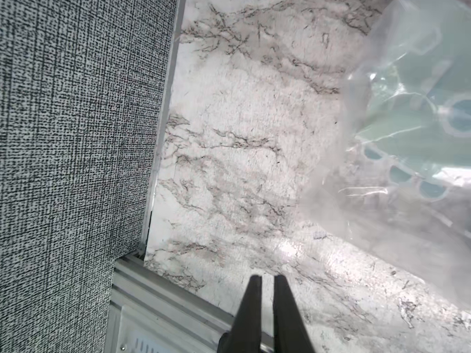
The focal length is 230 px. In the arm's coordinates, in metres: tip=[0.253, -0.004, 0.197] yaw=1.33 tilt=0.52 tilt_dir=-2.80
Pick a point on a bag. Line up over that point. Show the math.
Bag: at (461, 142)
Going straight down, the gripper lands at: (310, 193)
Error right in the picture ≈ 0.144 m
Error up in the picture ≈ 0.057 m
Picture right, in the arm's axes = (cos(yaw), sin(yaw)) = (cos(1.33), sin(1.33)) = (0.238, 0.971)
Picture up, in the arm's axes = (-sin(yaw), cos(yaw)) = (-0.971, 0.238)
Move = error right × picture right + error up × picture up = 0.144 × (0.238, 0.971) + 0.057 × (-0.971, 0.238) = (-0.021, 0.153) m
New position = tip + move = (0.253, -0.004) + (-0.021, 0.153) = (0.232, 0.149) m
Distance to move = √((-0.021)² + 0.153²) = 0.154 m
Already lined up (within 0.02 m)? 0.154 ≥ 0.02, so no
